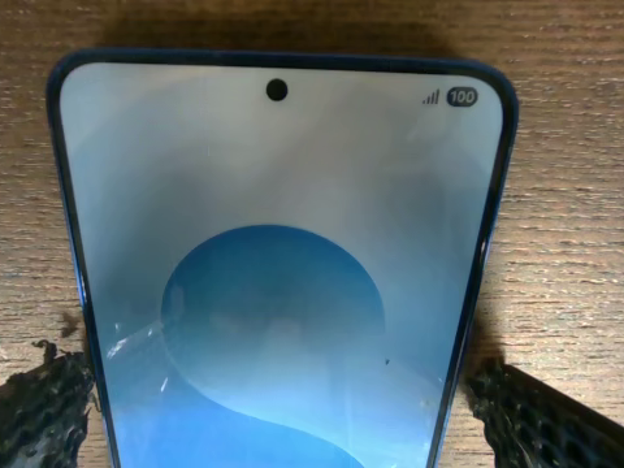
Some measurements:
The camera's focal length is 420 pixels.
Q: In the tool frame, what's the up-or-down component of the offset to the phone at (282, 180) from the tool axis (cm)? Round it. Reply in plain English.
A: For the arm to point straight at the phone, its up/down shift in the gripper's own frame is 5 centimeters up.
Q: What depth would a depth sensor at the camera report for the phone (cm)? Round it. Reply in plain English.
A: The camera's distance to the phone comes out to 7 centimeters.
